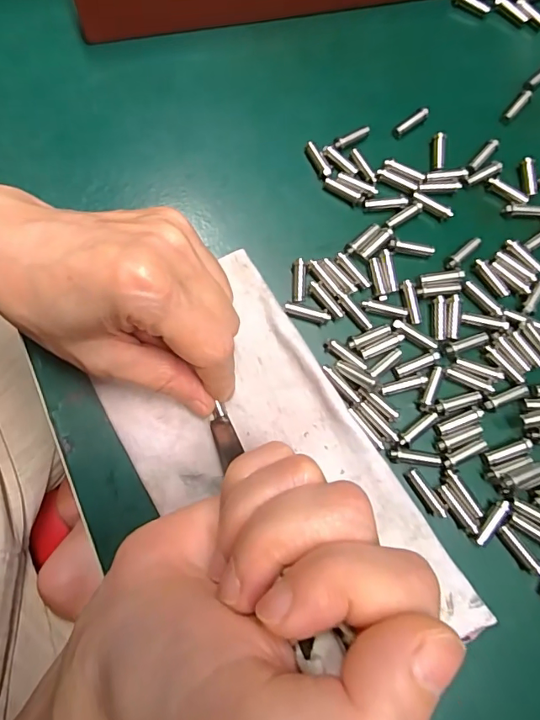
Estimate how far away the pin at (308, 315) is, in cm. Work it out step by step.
Edge pixels: (284, 307), (331, 320)
Real span ≈ 2.3 cm
Span in pixels = √((331 - 284)² + (320 - 307)²) = 49 px
Focal length ≈ 480 px
Distance = focal length × real span / span in pixels = 480 × 2.3 / 49 = 22.5 cm
